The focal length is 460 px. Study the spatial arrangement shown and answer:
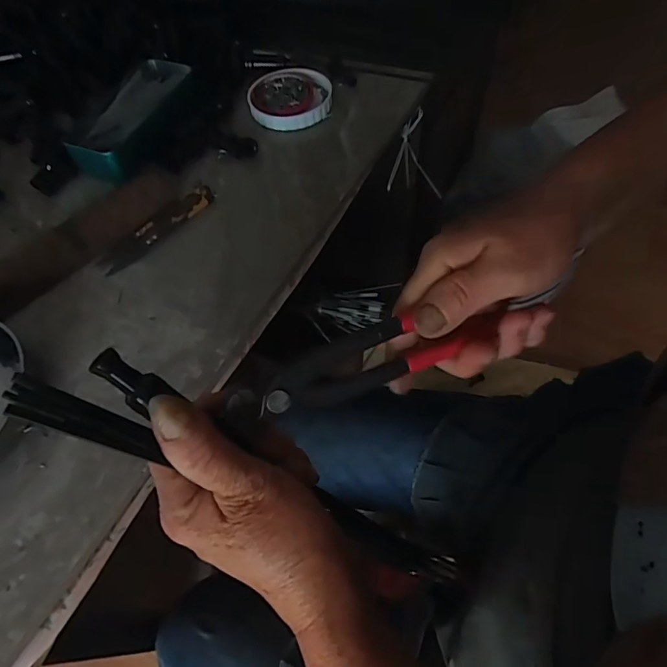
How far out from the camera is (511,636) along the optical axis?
31.7cm

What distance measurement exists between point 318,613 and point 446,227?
98.2cm

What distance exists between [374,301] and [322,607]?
1.055 meters

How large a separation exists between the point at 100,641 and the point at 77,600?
0.854 ft

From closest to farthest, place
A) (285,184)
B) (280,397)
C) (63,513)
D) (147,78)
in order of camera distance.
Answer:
(280,397) → (63,513) → (285,184) → (147,78)

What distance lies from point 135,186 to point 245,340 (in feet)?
0.650

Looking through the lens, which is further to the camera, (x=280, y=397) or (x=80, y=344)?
(x=80, y=344)

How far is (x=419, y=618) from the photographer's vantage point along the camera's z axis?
1.337ft

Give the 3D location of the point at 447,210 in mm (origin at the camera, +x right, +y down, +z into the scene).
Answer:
(251, -271, 1026)

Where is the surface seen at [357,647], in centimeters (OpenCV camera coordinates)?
(1.0, 13.6, 20.2)

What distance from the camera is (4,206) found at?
0.459 meters

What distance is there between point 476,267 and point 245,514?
16.6 cm

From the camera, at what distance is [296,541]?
0.209 meters

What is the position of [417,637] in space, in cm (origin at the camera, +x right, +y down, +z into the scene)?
(7.2, 26.1, 39.9)

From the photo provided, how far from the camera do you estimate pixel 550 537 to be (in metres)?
0.307

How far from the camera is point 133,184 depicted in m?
0.438

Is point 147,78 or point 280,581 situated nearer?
point 280,581

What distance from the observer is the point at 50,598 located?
0.902ft

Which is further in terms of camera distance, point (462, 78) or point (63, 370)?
point (462, 78)

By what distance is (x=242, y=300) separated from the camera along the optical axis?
37.3 centimetres

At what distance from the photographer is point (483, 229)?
1061mm

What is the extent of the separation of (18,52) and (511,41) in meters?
0.671

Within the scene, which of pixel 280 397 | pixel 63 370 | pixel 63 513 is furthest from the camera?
pixel 63 370
